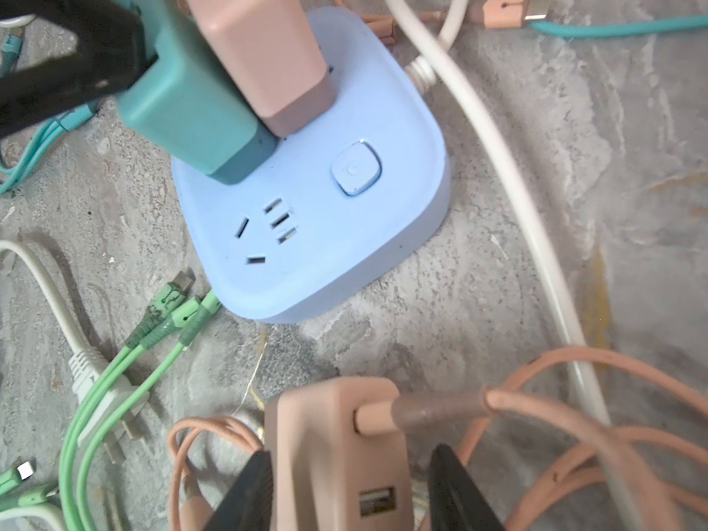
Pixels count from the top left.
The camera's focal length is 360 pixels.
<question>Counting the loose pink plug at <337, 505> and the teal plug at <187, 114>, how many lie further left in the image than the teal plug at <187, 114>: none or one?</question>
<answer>none</answer>
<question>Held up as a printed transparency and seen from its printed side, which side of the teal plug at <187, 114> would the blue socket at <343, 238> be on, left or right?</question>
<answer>right</answer>
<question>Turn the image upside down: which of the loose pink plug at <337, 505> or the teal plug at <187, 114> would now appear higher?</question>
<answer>the loose pink plug</answer>
